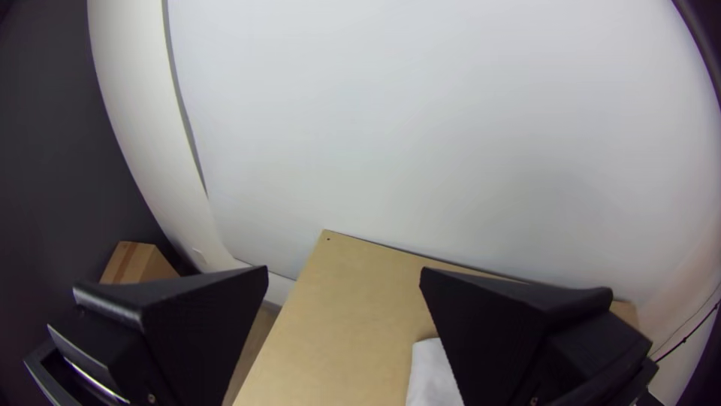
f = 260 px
* **the point at (x=305, y=115) depth from viewpoint:** 46.3 centimeters
* **farther one between the point at (x=381, y=265) and the point at (x=330, y=351):** the point at (x=381, y=265)
* **the point at (x=460, y=140)–the point at (x=348, y=179) distance:** 23.7 centimeters
* **the point at (x=366, y=213) depth value:** 58.7 centimeters
* **the point at (x=305, y=115)–the point at (x=330, y=57) distance:** 12.6 centimeters
* **est. distance the point at (x=366, y=213) to the point at (x=330, y=351):** 30.8 centimeters
